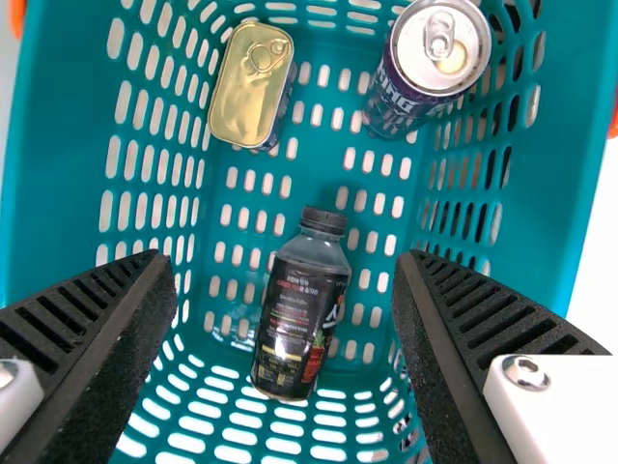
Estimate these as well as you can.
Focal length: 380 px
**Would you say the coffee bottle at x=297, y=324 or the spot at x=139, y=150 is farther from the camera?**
the coffee bottle at x=297, y=324

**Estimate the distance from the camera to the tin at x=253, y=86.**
approx. 311mm

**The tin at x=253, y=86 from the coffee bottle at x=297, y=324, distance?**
approx. 198mm

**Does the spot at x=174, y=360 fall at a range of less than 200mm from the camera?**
nope

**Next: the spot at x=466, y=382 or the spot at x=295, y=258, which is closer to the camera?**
the spot at x=466, y=382

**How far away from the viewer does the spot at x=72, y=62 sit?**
approx. 185mm

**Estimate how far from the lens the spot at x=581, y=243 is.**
approx. 156mm

